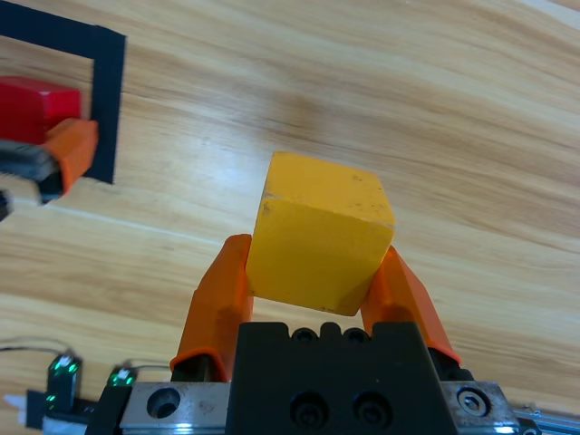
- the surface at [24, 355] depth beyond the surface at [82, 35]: 4.0 inches
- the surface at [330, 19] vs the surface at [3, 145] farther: the surface at [330, 19]
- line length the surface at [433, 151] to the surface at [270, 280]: 7.5 inches
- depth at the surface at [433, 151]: 10.2 inches
